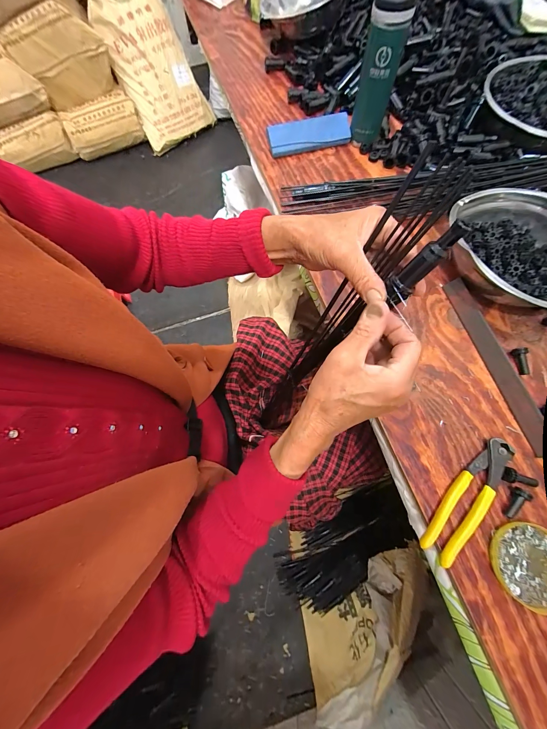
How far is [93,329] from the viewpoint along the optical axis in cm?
17.3

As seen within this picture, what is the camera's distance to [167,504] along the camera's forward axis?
19.9cm

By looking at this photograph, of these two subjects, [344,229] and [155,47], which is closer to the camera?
[344,229]

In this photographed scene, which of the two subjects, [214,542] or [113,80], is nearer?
[214,542]

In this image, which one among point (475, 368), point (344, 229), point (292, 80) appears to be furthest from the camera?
point (292, 80)

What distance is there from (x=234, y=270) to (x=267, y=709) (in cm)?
130.8

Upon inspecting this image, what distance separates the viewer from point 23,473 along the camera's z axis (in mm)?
138

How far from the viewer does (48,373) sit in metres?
0.158

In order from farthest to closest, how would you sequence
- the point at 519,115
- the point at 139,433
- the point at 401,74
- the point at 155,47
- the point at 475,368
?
1. the point at 155,47
2. the point at 401,74
3. the point at 519,115
4. the point at 475,368
5. the point at 139,433

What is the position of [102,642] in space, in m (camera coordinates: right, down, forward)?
(-0.091, 0.148, 0.142)

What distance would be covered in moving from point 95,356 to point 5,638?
0.131 m

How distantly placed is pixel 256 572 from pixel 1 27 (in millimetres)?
2750

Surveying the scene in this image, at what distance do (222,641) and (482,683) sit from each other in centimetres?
89.1

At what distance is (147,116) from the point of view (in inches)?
67.90

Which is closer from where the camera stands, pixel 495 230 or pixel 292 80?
pixel 495 230

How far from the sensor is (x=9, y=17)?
130.3cm

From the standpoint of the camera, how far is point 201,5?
80.8 cm

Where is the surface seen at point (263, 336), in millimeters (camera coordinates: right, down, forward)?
(-20, -58, 564)

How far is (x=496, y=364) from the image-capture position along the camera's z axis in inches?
14.78

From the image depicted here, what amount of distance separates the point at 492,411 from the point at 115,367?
448 mm

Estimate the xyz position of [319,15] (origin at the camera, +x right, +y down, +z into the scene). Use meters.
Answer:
(0.104, -0.800, 0.611)

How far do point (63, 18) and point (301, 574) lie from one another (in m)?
2.827

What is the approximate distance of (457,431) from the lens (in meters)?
0.355
